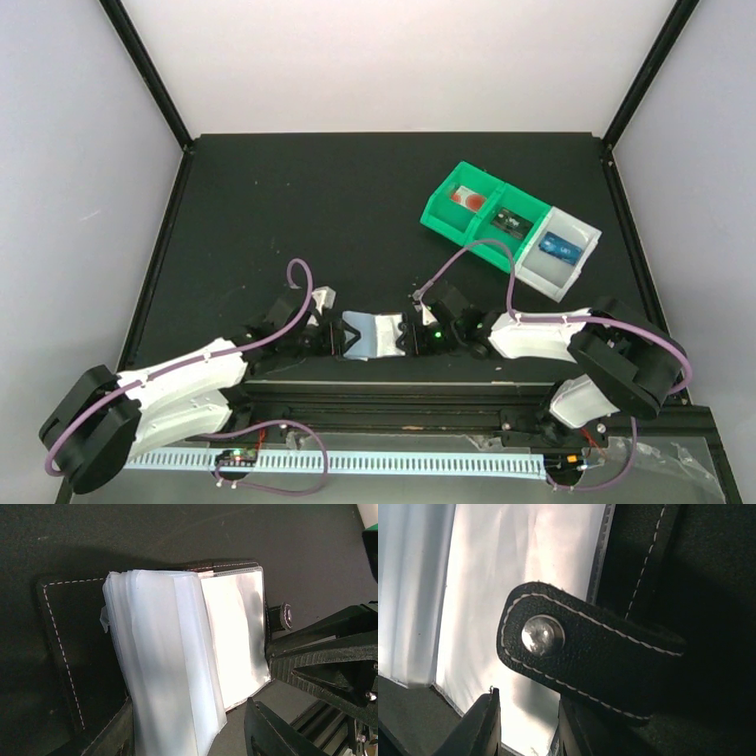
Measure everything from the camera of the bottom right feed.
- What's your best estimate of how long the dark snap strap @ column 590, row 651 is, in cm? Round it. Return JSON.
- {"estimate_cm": 4}
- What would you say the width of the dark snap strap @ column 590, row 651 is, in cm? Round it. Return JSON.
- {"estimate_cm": 2}
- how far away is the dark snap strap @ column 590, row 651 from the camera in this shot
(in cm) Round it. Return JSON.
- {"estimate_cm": 7}
